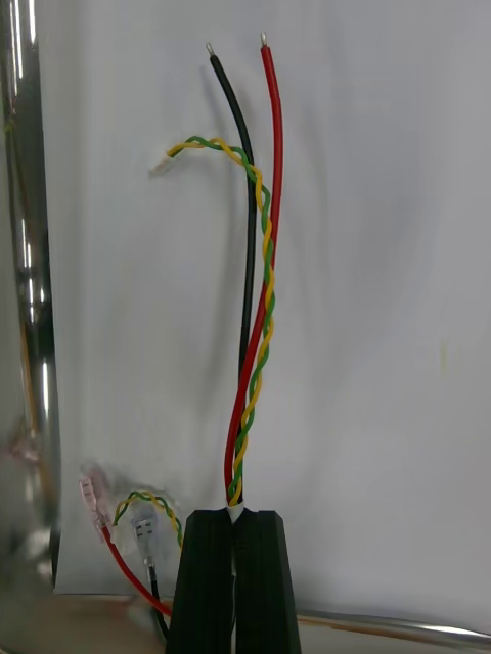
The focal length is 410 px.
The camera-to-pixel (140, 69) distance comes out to 95 mm.
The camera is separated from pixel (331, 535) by 142 mm.
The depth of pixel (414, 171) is 100 mm.
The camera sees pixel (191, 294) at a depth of 114 mm.
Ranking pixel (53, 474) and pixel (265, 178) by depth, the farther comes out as pixel (53, 474).
